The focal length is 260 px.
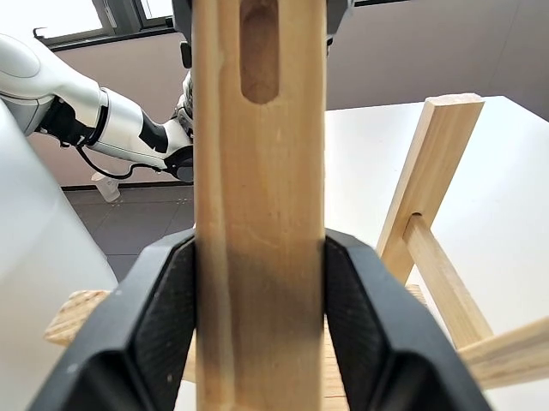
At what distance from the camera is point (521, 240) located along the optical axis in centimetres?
36.0

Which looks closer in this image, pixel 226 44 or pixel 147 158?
pixel 226 44

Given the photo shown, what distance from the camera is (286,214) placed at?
3.21 inches

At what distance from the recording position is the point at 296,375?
0.266ft

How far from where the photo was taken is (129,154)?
353mm

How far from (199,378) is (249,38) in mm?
108

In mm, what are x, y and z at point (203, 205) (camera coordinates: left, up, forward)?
(21, 4, 82)

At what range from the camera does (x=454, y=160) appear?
0.197 meters

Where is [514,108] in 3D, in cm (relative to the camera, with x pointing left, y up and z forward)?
(-60.5, 27.7, 63.6)

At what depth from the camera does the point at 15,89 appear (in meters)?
0.245

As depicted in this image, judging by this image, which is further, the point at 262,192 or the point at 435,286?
the point at 435,286

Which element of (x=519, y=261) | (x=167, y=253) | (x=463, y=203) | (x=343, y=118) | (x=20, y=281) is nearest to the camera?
(x=167, y=253)

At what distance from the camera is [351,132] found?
64.7cm

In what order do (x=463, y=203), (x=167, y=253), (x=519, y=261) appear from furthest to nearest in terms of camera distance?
1. (x=463, y=203)
2. (x=519, y=261)
3. (x=167, y=253)

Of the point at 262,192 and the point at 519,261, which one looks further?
the point at 519,261

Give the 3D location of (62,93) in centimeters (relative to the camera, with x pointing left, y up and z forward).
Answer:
(22.5, 13.8, 28.2)

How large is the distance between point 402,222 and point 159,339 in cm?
22.6

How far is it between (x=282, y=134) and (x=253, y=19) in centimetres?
3.5

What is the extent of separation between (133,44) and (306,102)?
1.389 m

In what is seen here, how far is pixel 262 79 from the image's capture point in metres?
0.081

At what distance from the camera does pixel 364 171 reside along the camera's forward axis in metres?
0.521

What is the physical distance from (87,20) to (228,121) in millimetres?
1603

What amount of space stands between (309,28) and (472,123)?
0.166 m
